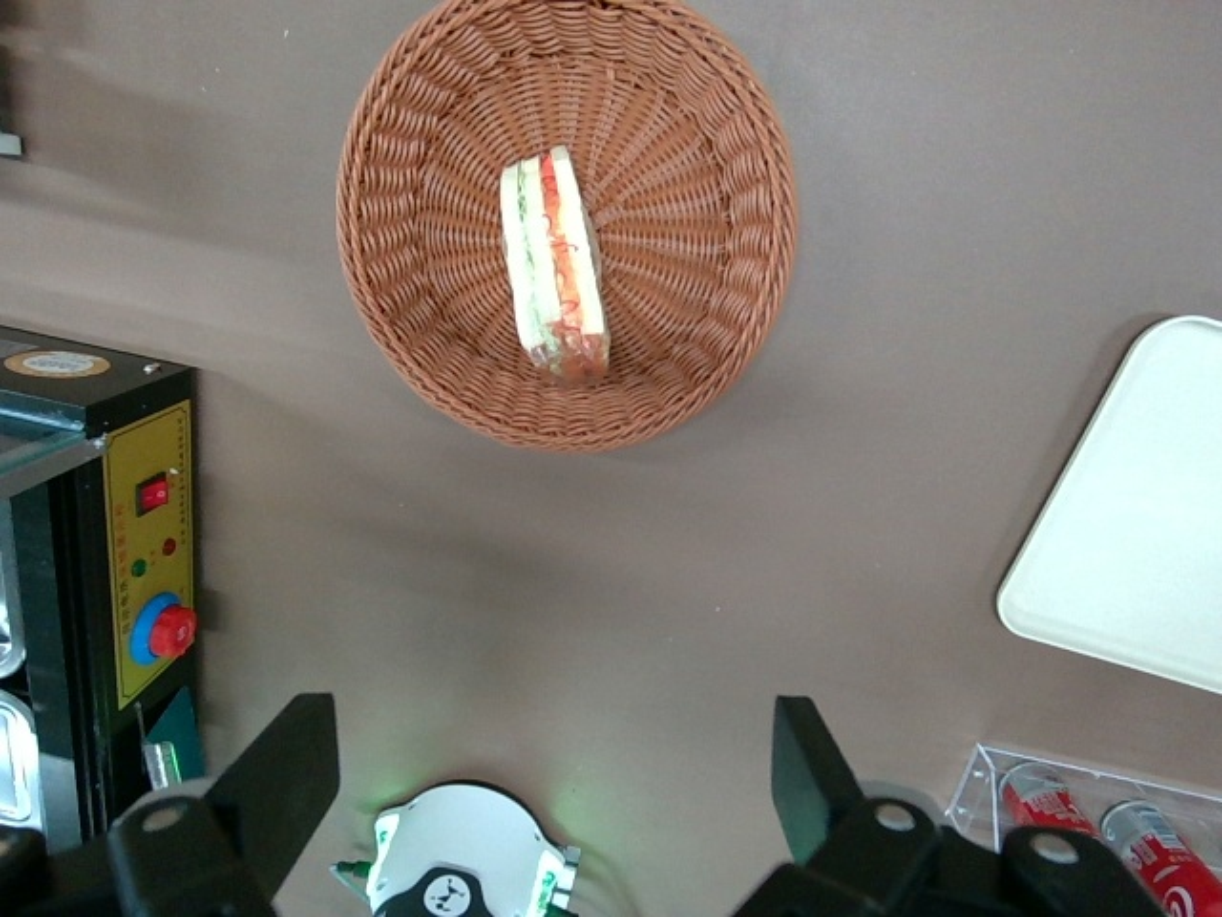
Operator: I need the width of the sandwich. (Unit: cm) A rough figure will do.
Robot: 6 cm.
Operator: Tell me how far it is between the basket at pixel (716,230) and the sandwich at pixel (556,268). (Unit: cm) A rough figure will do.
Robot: 13 cm.
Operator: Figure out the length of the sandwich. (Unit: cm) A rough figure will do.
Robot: 15 cm.
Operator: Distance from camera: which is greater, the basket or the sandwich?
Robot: The basket.
